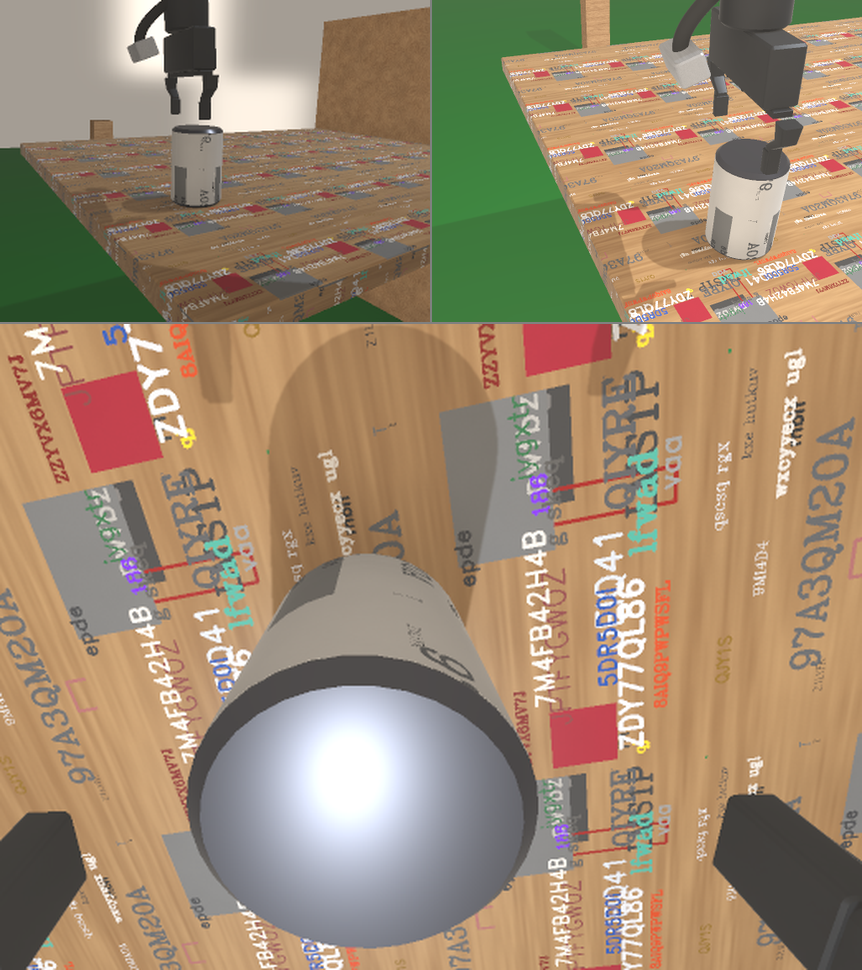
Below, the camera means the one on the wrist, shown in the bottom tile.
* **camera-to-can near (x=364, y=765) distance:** 10.3 cm
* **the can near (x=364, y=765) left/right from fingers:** Left 0.5 cm
